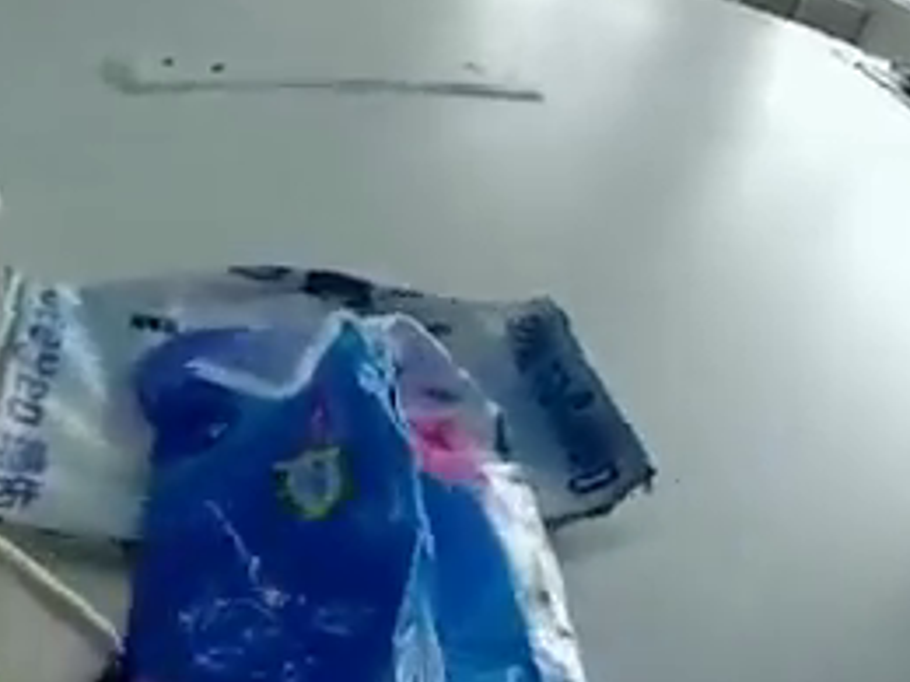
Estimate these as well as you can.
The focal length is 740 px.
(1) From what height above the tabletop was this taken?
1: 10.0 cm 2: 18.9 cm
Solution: 2
